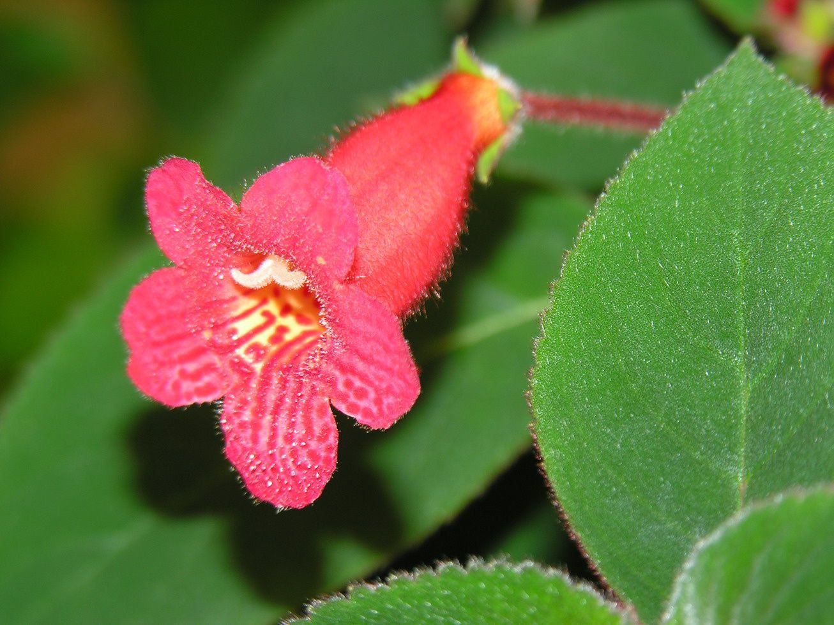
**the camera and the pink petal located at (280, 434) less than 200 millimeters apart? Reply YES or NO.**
YES

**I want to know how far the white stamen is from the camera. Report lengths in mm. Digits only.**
85

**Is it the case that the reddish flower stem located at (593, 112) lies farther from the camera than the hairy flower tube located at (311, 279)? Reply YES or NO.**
YES

